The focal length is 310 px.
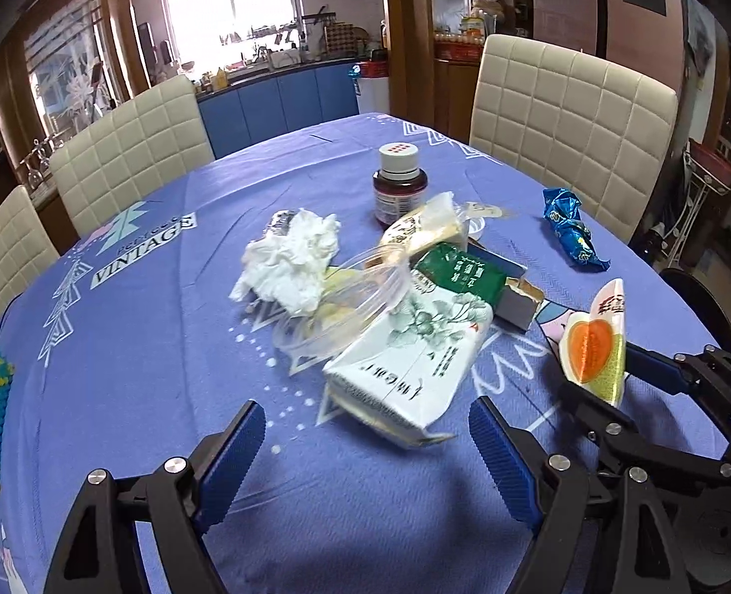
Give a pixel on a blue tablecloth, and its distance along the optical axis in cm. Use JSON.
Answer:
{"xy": [132, 339], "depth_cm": 20.8}

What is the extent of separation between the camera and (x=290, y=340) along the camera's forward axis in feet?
0.613

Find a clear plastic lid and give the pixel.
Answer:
[347,305]

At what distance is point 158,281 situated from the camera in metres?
0.256

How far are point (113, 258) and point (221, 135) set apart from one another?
9.128 ft

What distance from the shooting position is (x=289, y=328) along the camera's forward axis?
192 millimetres

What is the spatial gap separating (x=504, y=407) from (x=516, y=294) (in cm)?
6.5

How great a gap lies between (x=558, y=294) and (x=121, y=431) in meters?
0.336

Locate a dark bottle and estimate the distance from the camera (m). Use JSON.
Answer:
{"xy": [399, 185], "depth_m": 0.227}

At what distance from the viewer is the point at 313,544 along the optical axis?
0.360ft

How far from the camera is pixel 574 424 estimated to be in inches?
5.30

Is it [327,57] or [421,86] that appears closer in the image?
[421,86]

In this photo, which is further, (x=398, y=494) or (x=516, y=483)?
(x=398, y=494)

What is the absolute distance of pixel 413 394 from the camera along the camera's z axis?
123 mm

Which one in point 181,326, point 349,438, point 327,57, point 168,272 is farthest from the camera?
point 327,57

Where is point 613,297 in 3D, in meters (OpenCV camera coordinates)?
(0.145, -0.003, 0.137)

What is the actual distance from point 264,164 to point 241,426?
16.29 inches

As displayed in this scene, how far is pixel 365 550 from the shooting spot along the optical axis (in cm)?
10.7

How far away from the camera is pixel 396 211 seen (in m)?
0.240

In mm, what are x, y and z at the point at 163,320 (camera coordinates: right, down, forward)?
(-171, 17, 219)
